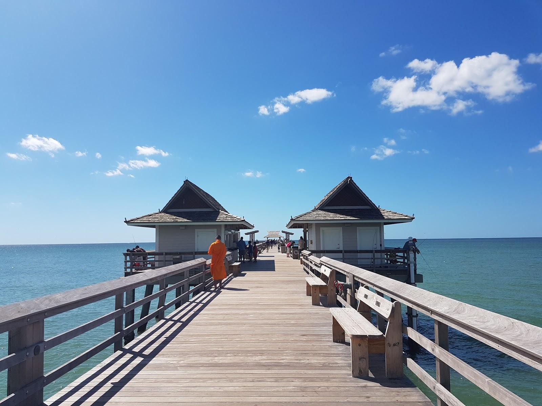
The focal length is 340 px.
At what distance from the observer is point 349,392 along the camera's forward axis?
3684 mm

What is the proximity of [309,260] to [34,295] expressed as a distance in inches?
1148

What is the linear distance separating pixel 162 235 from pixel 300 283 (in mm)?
10613

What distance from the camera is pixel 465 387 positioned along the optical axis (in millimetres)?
9977

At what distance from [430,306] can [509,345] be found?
1.10 m

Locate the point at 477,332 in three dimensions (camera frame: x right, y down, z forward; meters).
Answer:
(1.54, 0.97, 2.52)

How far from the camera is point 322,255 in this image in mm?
19031

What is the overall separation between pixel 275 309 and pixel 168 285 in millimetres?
16363

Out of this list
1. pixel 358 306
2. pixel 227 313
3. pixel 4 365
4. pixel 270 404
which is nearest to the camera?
pixel 4 365

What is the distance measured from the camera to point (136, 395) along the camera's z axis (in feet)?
12.0

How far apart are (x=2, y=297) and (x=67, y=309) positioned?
116ft

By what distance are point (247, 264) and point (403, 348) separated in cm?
1071

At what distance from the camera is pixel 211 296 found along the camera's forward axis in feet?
32.8

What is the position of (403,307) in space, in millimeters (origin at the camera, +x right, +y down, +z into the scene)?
(8618, 6787, 22000)

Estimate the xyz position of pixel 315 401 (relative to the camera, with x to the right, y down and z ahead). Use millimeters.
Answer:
(460, 2051, 3486)

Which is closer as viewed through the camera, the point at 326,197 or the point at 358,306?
the point at 358,306

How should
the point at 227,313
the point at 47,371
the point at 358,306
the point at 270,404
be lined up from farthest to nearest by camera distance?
the point at 47,371
the point at 227,313
the point at 358,306
the point at 270,404

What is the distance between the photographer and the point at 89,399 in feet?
11.7

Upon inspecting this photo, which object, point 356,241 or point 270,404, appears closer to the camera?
point 270,404

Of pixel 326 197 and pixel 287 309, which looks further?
pixel 326 197

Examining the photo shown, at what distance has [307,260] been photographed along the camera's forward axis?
665 inches

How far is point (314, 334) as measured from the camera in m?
5.94

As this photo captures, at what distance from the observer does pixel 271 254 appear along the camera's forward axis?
37438 millimetres
